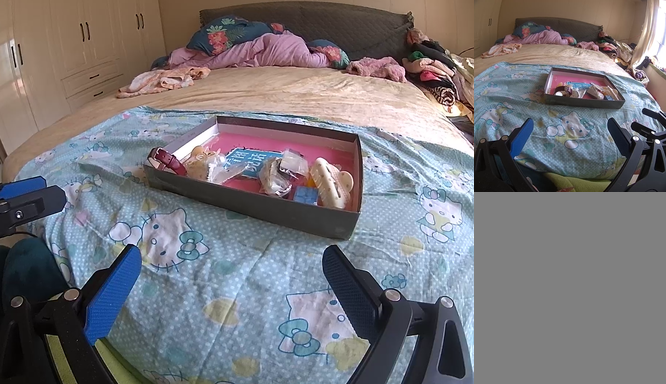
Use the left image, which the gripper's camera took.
What is the depth value of the small blue box at pixel column 306, row 196?
Its depth is about 9.9 inches.
Say whether the shallow grey cardboard box at pixel column 259, row 206 is located less than 4 inches from the camera that shot this.
No
How far off is the surface at column 279, row 16 from whoever took this picture?
That's 63.2 inches.
